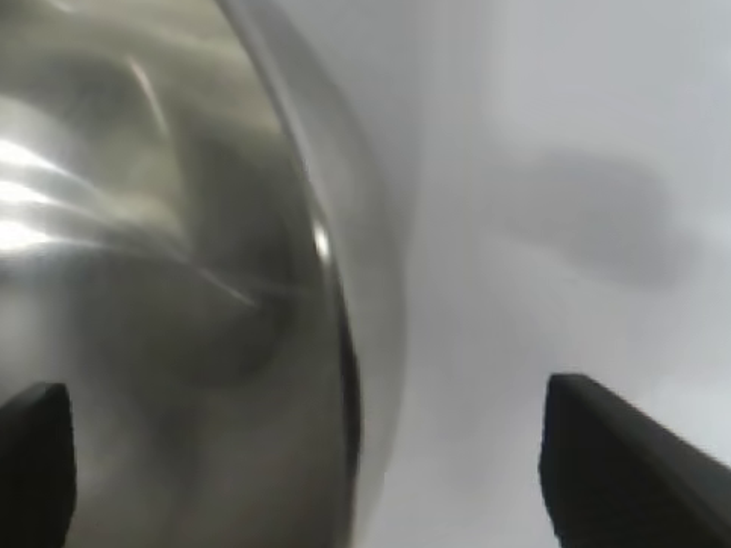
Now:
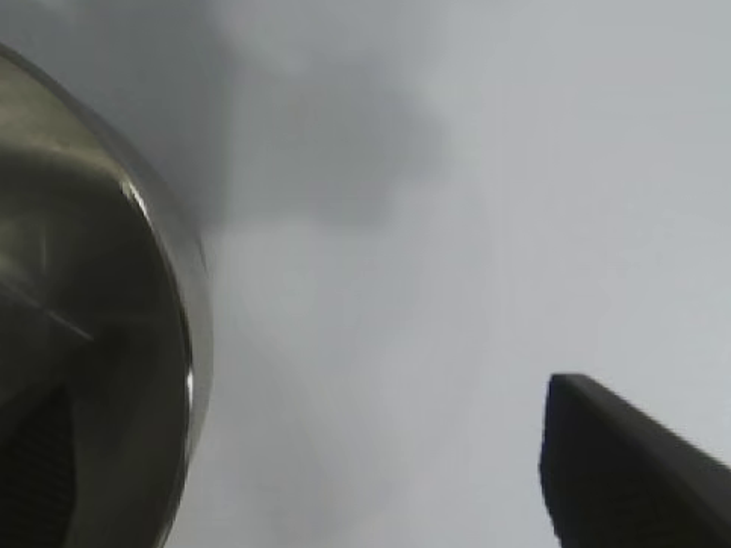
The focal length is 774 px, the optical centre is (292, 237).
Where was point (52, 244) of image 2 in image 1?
[201, 179]
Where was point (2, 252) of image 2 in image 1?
[146, 196]
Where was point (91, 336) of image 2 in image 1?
[248, 298]
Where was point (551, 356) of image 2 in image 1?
out of view
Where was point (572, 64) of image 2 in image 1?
out of view
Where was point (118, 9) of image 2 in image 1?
out of view
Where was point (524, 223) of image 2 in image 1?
out of view
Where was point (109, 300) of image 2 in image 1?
[270, 251]
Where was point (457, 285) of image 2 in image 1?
out of view
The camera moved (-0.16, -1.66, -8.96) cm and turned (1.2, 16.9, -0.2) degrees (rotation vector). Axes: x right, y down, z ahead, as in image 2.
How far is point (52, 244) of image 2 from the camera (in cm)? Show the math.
In image 1: (201, 179)
Lens distortion: small
Without the rotation = (201, 179) rotated by (-1.2, -16.9, 0.2) degrees = (-46, 190)
Parallax in x = -46 - 52 = -98 px
Pixels from centre = -46 - 292 = -338 px
Depth = (focal length · move right - pixels from centre · move ahead) / parallax = (774 · (-0.16) - (-338) · (-8.96)) / (-98) = (-123.84 - 3028.48) / (-98) = -3152.32 / (-98) = 32.2 cm
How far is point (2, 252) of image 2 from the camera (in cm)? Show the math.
In image 1: (146, 196)
Lens distortion: small
Without the rotation = (146, 196) rotated by (-1.2, -16.9, 0.2) degrees = (-112, 208)
Parallax in x = -112 - 2 = -114 px
Pixels from centre = -112 - 292 = -404 px
Depth = (focal length · move right - pixels from centre · move ahead) / parallax = (774 · (-0.16) - (-404) · (-8.96)) / (-114) = (-123.84 - 3619.84) / (-114) = -3743.68 / (-114) = 32.8 cm
